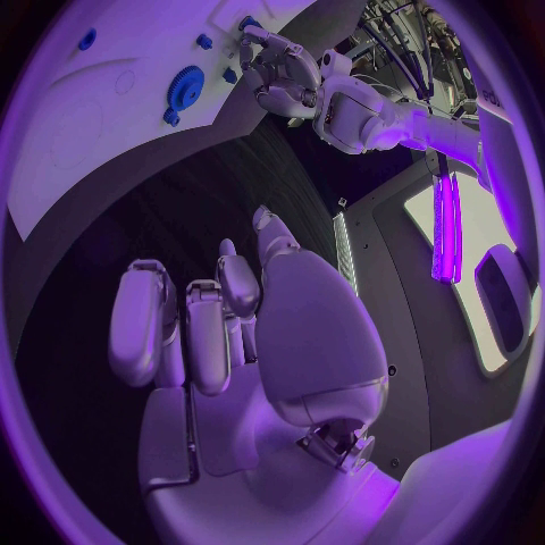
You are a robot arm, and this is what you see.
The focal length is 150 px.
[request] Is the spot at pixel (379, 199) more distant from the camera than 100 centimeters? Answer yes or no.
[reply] yes
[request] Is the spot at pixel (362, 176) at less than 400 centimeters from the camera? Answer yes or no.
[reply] yes
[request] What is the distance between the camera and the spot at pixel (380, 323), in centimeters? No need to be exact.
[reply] 142 centimeters
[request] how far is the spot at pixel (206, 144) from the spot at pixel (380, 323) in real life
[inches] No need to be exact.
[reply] 77 inches
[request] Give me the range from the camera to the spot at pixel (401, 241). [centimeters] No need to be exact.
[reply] 162 centimeters
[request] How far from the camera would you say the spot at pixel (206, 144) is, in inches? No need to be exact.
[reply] 15 inches
